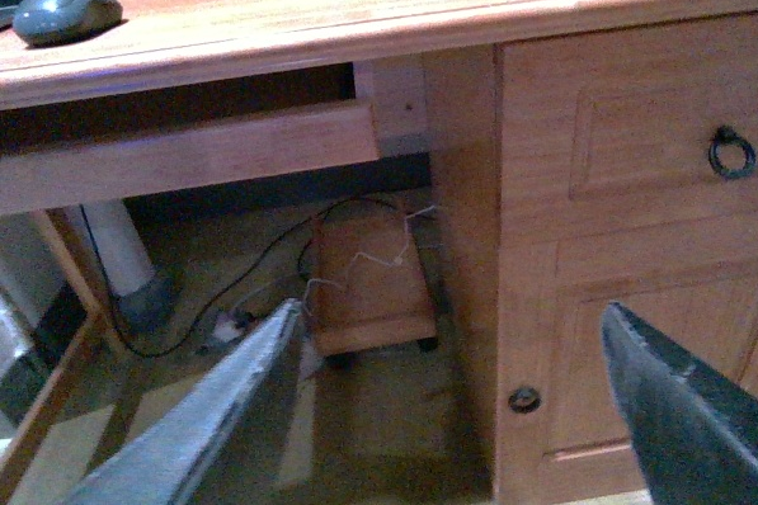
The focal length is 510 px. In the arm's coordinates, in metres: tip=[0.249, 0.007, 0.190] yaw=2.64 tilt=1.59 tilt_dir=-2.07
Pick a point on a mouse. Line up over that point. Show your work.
Mouse: at (67, 13)
Spot straight below the gripper: (448, 341)
Offset right in the image ≈ -0.271 m
Offset up in the image ≈ 0.337 m
Image right, in the arm's axes = (cos(yaw), sin(yaw)) = (cos(2.64), sin(2.64)) = (-0.877, 0.481)
Image up, in the arm's axes = (-sin(yaw), cos(yaw)) = (-0.481, -0.877)
Move = offset right × image right + offset up × image up = -0.271 × (-0.877, 0.481) + 0.337 × (-0.481, -0.877) = (0.076, -0.426) m
Goal = tip + move = (0.249, 0.007) + (0.076, -0.426) = (0.325, -0.419) m
Length of the move = √(0.076² + (-0.426)²) = 0.433 m
Lined up to begin with (within 0.02 m)? 0.433 ≥ 0.02, so no
